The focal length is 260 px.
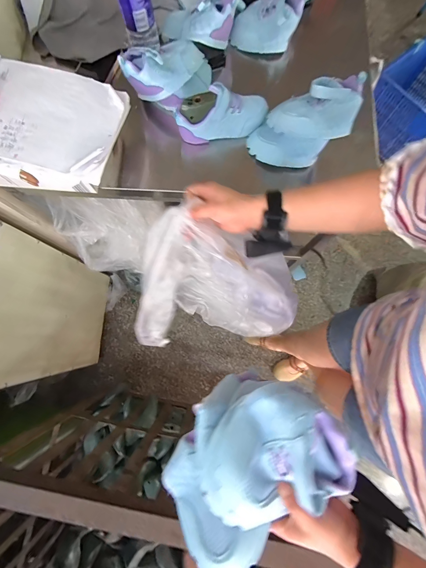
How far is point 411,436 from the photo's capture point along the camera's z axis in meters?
0.225

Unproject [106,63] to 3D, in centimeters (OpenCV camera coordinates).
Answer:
(-24.3, -50.5, 58.5)

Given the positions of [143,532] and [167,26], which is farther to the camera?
[167,26]

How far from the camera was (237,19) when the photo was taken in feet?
1.885

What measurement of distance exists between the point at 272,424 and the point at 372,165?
580 mm

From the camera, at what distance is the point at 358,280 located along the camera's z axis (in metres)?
1.262

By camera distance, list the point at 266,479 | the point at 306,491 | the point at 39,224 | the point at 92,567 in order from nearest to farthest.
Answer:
the point at 306,491 → the point at 266,479 → the point at 39,224 → the point at 92,567

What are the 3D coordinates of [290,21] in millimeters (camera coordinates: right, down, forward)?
(162, -553, 538)

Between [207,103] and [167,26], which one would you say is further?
[167,26]

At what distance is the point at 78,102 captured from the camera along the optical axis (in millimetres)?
449

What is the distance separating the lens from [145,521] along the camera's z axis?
15.80 inches

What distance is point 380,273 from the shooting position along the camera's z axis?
4.059 feet

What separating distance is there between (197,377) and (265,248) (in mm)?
917

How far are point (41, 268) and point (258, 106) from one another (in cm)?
69.4

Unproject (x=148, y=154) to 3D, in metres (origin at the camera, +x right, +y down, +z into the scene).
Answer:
(-0.148, -0.298, 0.586)

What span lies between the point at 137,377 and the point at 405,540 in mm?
1047

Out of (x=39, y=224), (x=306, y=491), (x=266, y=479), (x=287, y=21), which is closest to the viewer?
(x=306, y=491)

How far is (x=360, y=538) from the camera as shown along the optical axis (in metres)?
0.289

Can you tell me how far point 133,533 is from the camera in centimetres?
40.1

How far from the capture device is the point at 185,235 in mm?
394

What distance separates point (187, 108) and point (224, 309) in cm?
39.0

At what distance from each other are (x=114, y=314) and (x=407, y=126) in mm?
1647

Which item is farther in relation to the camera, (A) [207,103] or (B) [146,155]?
(B) [146,155]
